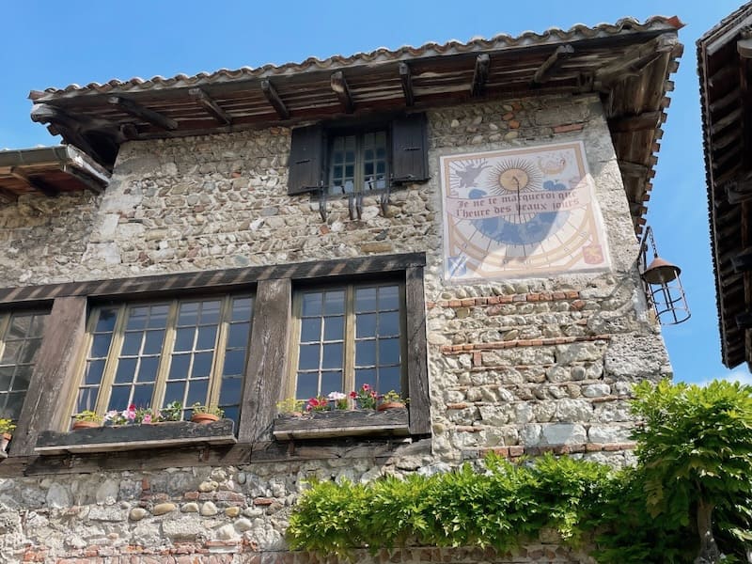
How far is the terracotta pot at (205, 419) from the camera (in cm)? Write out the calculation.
Opposite edges: (191, 418), (219, 419)
True size: about 23.1 cm
Size in pixels = sqrt((219 - 191)^2 + (419 - 418)^2) = 28 px
Focal length: about 660 px
Depth = focal length * true size / size in pixels = 660 * 23.1 / 28 = 544.5 cm
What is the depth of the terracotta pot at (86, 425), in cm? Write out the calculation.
Opposite edges: (72, 426), (99, 424)
True size: about 22.1 cm
Size in pixels = sqrt((99 - 72)^2 + (426 - 424)^2) = 27 px
Depth = focal length * true size / size in pixels = 660 * 22.1 / 27 = 540.2 cm
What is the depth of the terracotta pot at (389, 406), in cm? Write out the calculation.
Opposite edges: (377, 408), (405, 404)
True size: about 22.4 cm
Size in pixels = sqrt((405 - 377)^2 + (408 - 404)^2) = 28 px
Depth = focal length * true size / size in pixels = 660 * 22.4 / 28 = 528.0 cm
